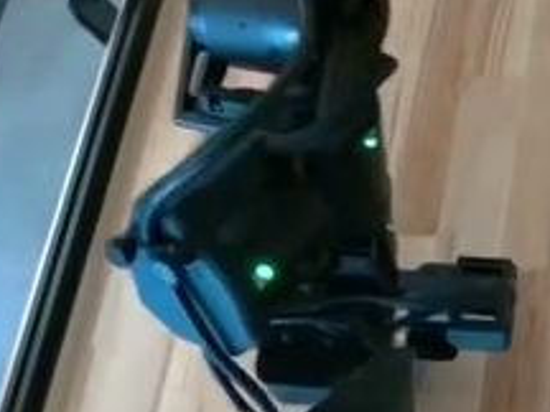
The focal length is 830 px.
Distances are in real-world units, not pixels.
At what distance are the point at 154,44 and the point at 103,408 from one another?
29.7 centimetres

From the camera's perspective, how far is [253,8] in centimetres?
33.5

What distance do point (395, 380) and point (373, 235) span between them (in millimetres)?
305

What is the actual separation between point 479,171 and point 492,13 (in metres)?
0.123

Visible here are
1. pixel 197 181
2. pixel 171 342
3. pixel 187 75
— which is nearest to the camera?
pixel 197 181

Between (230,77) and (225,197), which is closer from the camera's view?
(225,197)

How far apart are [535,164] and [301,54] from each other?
24.8cm

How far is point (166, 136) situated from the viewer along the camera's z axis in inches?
26.33

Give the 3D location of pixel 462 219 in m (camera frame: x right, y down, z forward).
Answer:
(0.121, 0.009, 0.523)

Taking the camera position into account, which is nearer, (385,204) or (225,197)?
(225,197)

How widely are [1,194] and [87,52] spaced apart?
402 mm

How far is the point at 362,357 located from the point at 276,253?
81mm

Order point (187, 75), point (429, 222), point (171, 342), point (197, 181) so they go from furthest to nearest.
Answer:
point (171, 342)
point (429, 222)
point (187, 75)
point (197, 181)

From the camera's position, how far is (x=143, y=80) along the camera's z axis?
2.311ft

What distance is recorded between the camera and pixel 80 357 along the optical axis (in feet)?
2.041

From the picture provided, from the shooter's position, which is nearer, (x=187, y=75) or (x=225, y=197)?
(x=225, y=197)

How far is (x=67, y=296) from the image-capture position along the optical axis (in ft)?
2.118

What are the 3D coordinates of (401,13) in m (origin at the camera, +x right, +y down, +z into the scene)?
(0.095, -0.142, 0.612)

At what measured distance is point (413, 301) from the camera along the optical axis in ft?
1.422

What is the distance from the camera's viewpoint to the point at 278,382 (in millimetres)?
387

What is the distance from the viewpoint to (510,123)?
533mm

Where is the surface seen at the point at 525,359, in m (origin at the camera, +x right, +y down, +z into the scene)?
(0.148, 0.091, 0.468)

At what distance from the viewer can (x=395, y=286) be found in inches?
16.84
